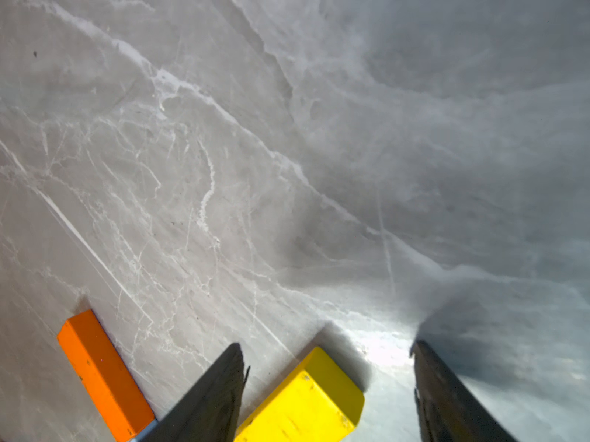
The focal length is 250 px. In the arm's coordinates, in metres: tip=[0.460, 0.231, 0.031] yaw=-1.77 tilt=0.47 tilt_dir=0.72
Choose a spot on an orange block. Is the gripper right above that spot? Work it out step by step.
Orange block: at (111, 387)
Where the gripper would land: (343, 333)
Gap right in the picture: about -0.161 m
Gap up in the picture: about -0.073 m
Picture right, in the arm's axes = (cos(yaw), sin(yaw)) = (cos(-1.77), sin(-1.77)) = (-0.198, -0.980)
Picture up, in the arm's axes = (-sin(yaw), cos(yaw)) = (0.980, -0.198)
Move = gap right * picture right + gap up * picture up = -0.161 * (-0.198, -0.980) + (-0.073) * (0.980, -0.198) = (-0.040, 0.172) m
New position = tip + move = (0.460, 0.231) + (-0.040, 0.172) = (0.420, 0.403) m
Length of the move = sqrt((-0.040)^2 + 0.172^2) = 0.177 m
Lined up (within 0.02 m)? 0.177 >= 0.02, so no
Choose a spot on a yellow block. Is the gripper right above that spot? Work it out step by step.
Yellow block: at (313, 407)
Where the gripper would land: (343, 333)
Gap right in the picture: about -0.007 m
Gap up in the picture: about -0.023 m
Picture right, in the arm's axes = (cos(yaw), sin(yaw)) = (cos(-1.77), sin(-1.77)) = (-0.198, -0.980)
Picture up, in the arm's axes = (-sin(yaw), cos(yaw)) = (0.980, -0.198)
Move = gap right * picture right + gap up * picture up = -0.007 * (-0.198, -0.980) + (-0.023) * (0.980, -0.198) = (-0.021, 0.011) m
New position = tip + move = (0.460, 0.231) + (-0.021, 0.011) = (0.439, 0.242) m
Length of the move = sqrt((-0.021)^2 + 0.011^2) = 0.024 m
Lined up (within 0.02 m)? 0.024 >= 0.02, so no
